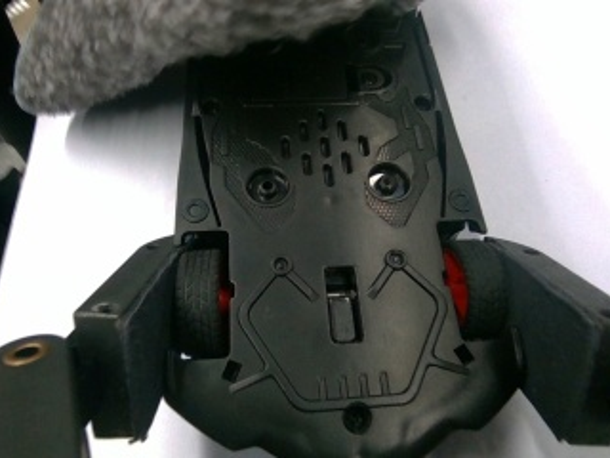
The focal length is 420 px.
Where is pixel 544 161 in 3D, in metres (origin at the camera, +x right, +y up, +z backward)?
(0.072, 0.020, -0.126)

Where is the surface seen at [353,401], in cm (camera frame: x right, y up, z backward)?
(0.8, -2.7, -6.5)

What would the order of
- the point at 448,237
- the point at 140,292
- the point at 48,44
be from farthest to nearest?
the point at 48,44
the point at 448,237
the point at 140,292

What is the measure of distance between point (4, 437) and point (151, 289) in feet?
0.089

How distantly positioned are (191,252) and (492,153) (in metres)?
0.099

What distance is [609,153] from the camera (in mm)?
124

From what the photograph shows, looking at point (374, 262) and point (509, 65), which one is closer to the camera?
point (374, 262)

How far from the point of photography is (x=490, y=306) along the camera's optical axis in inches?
2.92

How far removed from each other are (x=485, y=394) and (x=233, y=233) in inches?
2.02

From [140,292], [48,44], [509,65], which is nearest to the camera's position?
[140,292]

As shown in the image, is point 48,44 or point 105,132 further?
point 105,132

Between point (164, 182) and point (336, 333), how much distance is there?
94mm

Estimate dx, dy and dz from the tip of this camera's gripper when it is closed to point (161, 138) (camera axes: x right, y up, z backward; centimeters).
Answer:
(-5.9, 4.0, -4.0)

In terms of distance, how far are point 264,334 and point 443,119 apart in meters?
0.059

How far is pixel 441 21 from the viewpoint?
0.530 feet

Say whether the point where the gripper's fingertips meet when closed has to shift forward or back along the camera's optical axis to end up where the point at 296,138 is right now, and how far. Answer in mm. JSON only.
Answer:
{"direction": "back", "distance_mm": 25}

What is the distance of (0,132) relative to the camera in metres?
0.422

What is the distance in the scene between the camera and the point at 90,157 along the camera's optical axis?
15.3 centimetres

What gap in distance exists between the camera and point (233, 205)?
3.20 inches

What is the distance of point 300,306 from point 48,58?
0.332 feet

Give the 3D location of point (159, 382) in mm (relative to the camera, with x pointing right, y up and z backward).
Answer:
(-24, -26, -68)

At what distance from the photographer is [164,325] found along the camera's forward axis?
0.228 ft

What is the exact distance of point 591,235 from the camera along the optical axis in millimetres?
113

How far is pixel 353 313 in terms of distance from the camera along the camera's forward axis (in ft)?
0.242

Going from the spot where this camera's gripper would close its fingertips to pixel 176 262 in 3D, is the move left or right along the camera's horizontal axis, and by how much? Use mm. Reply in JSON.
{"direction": "left", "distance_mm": 29}

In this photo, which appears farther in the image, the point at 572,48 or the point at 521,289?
the point at 572,48

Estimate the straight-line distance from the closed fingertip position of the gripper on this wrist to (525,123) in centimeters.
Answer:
7.9
